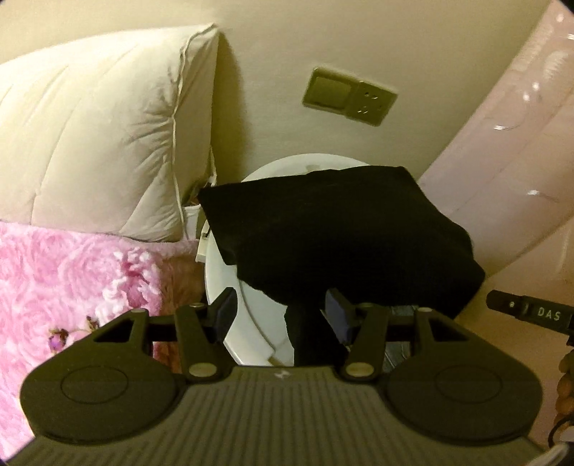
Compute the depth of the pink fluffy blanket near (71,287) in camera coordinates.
321 mm.
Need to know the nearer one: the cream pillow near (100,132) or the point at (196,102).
The cream pillow near (100,132).
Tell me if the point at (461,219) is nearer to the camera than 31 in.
Yes.
